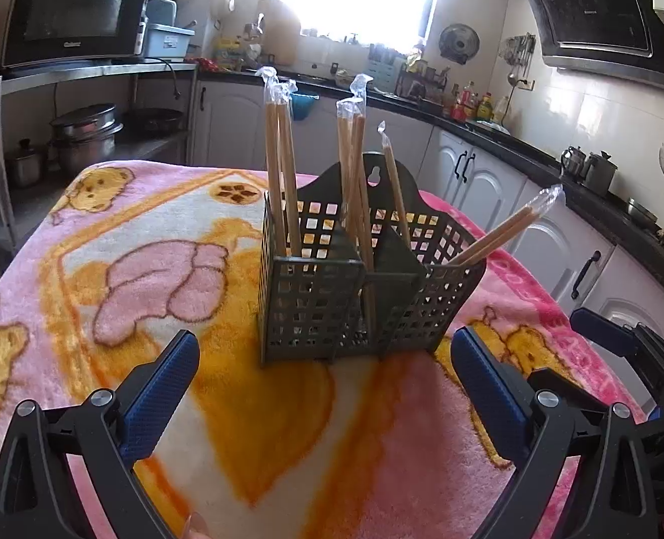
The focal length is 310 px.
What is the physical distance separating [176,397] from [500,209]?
1038mm

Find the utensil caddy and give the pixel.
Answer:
(361,302)

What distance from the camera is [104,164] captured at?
453 millimetres

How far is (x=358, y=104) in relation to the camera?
185mm

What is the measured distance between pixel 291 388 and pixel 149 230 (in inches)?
10.87

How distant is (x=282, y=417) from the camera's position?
206mm

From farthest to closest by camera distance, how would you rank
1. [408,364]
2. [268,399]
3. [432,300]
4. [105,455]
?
[408,364] → [432,300] → [268,399] → [105,455]

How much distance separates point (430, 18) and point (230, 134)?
5.060ft

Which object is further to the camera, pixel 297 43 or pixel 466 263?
pixel 297 43

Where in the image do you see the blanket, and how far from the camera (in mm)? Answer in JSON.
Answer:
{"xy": [130, 282], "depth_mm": 270}

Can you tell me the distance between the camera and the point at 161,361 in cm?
8.4

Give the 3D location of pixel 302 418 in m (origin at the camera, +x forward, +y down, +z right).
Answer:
(0.210, 0.111, -0.021)

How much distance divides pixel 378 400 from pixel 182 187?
445 millimetres

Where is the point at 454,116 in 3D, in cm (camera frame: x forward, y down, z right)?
(157.1, -89.4, 73.8)

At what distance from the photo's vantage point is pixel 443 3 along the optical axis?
1403 mm

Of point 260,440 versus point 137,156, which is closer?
point 260,440

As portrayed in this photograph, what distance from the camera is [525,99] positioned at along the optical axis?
1366 millimetres

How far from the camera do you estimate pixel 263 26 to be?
4.688 feet

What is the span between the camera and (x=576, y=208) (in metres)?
0.558
